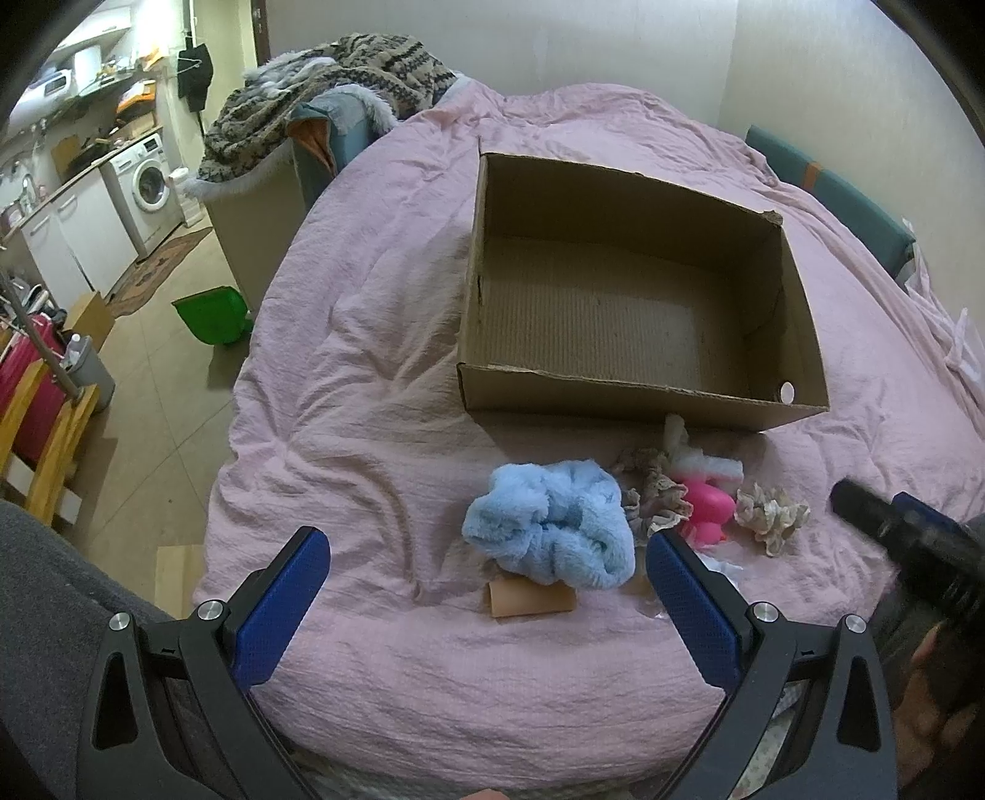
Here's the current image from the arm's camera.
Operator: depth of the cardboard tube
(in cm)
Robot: 20.1 cm.
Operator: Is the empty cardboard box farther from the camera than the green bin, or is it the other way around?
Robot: The green bin.
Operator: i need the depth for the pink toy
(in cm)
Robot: 21.2 cm.
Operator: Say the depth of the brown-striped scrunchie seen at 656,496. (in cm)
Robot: 22.4 cm.
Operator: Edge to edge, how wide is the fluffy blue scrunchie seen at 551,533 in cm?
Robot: 8.9 cm.
